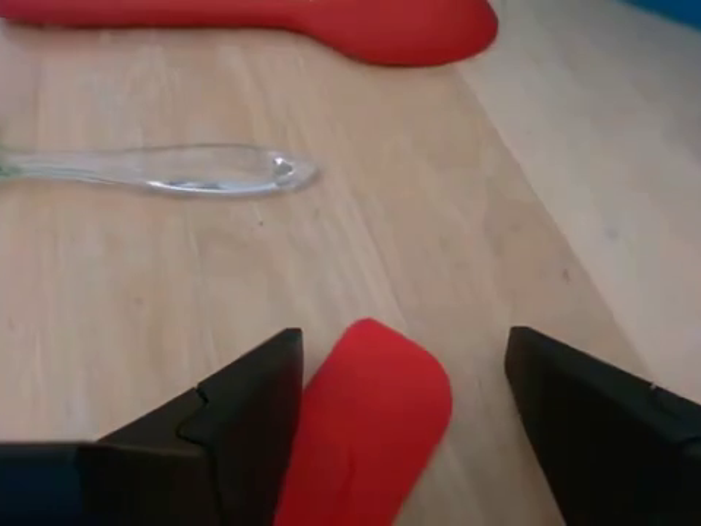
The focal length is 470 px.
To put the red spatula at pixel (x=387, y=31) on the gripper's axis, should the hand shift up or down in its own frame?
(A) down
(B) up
(B) up
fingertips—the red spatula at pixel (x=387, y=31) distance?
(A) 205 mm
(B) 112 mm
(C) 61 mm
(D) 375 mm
(B) 112 mm
